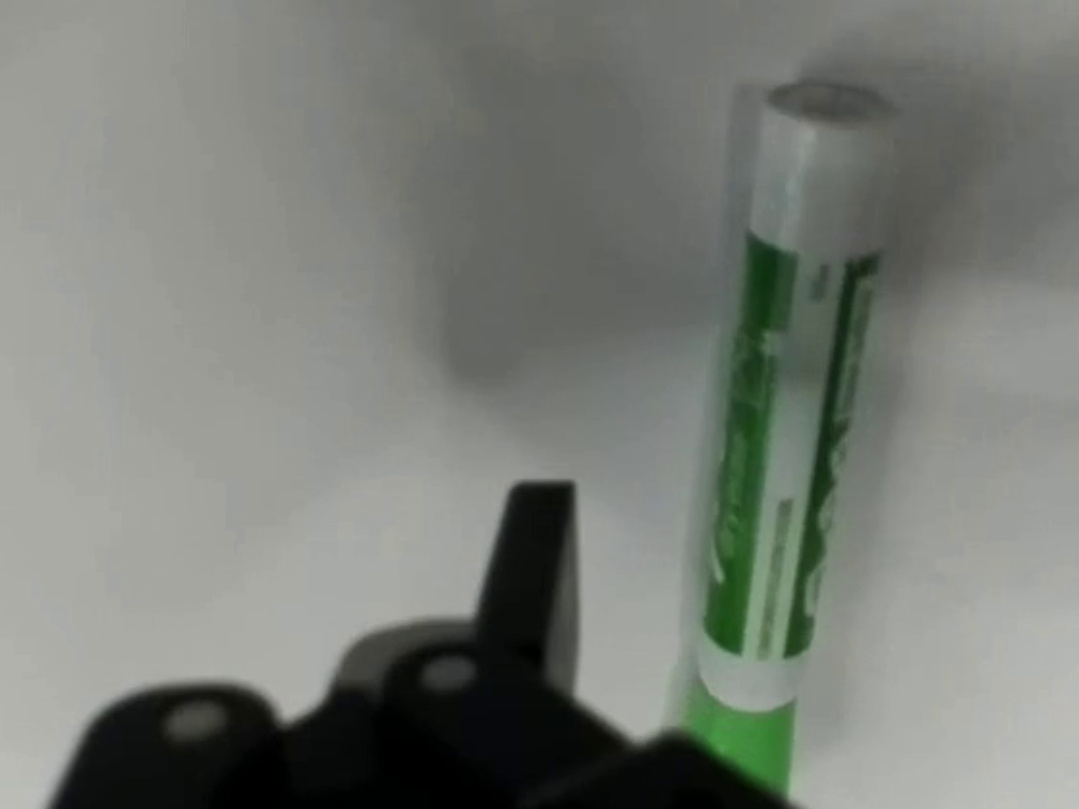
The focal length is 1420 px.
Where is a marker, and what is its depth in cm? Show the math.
Location: (796, 427)
Edge pixels: (713, 427), (847, 443)
Size in the image = sqrt((847 - 713)^2 + (443 - 427)^2) = 135 px
True size ≈ 1.8 cm
Depth = focal length * true size / size in the image = 1420 * 1.8 / 135 = 18.9 cm
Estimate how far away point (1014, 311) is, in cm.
20.1
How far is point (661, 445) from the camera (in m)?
0.207
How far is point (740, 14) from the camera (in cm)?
18.0
